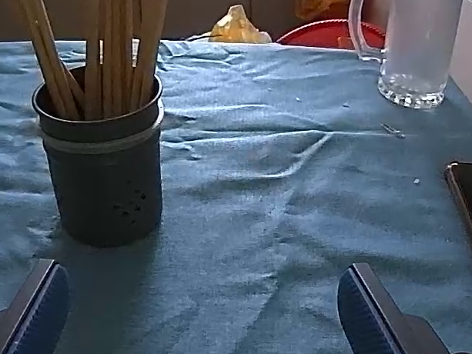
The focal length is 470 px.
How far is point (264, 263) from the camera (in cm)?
30.4
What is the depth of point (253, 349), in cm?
24.8
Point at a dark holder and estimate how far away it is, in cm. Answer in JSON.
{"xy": [105, 172], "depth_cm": 27.9}
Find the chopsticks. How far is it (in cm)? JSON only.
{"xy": [102, 12], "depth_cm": 30.3}
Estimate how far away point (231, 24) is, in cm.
89.1
